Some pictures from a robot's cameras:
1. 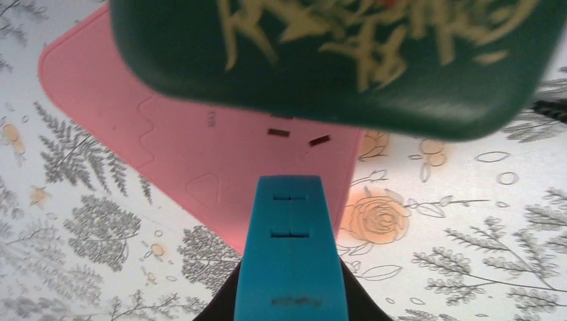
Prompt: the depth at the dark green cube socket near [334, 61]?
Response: roughly 5.5 centimetres

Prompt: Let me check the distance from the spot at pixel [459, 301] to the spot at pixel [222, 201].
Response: roughly 12.5 centimetres

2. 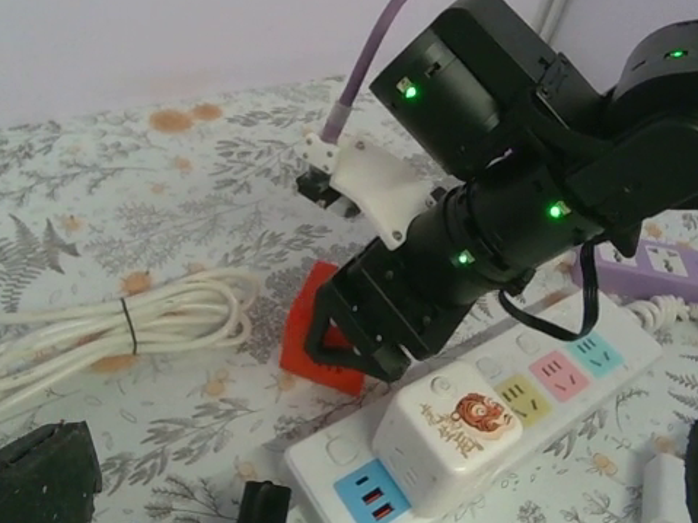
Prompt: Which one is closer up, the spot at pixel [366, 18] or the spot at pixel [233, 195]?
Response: the spot at pixel [233, 195]

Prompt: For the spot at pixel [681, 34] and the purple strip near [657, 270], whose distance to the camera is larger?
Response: the purple strip near [657, 270]

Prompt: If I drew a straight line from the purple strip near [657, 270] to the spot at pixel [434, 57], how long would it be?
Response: roughly 38.1 centimetres

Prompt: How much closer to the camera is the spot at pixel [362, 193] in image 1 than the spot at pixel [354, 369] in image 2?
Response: 24.3 centimetres

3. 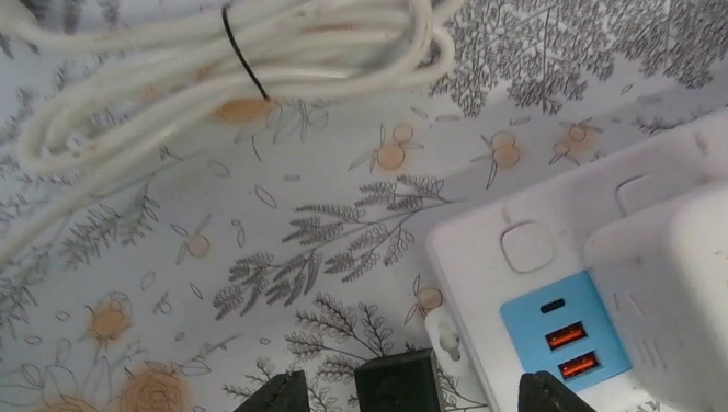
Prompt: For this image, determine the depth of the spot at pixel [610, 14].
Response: roughly 19.6 centimetres

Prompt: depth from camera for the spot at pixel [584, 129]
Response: roughly 18.8 centimetres

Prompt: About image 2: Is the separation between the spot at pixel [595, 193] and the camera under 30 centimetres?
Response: yes

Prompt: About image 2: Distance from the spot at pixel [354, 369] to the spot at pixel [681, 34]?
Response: roughly 24.3 centimetres

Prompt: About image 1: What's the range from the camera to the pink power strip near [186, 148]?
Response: roughly 10.5 centimetres

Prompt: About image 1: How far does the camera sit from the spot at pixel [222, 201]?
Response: roughly 11.4 centimetres

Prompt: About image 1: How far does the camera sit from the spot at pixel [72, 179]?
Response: roughly 18.6 centimetres

